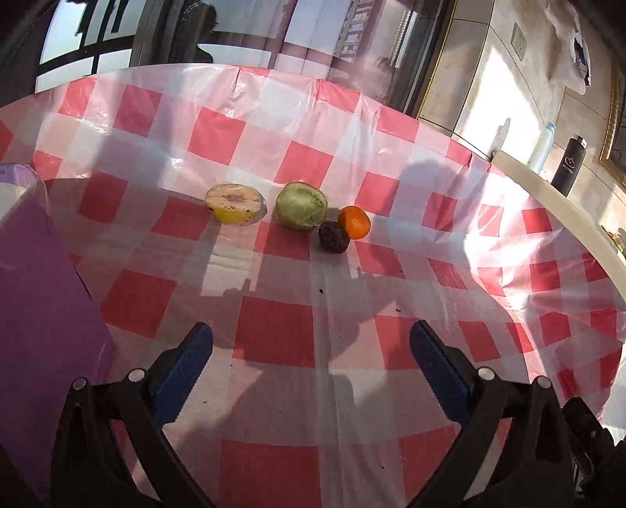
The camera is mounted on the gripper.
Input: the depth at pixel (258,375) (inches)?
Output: 5.5 inches
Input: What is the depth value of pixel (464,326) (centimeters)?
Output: 22.6 centimeters
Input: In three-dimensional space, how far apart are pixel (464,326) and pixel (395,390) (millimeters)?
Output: 134 millimeters
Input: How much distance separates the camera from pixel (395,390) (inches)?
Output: 6.0 inches
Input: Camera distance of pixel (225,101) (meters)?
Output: 0.206 meters
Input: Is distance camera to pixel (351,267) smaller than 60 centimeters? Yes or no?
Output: yes
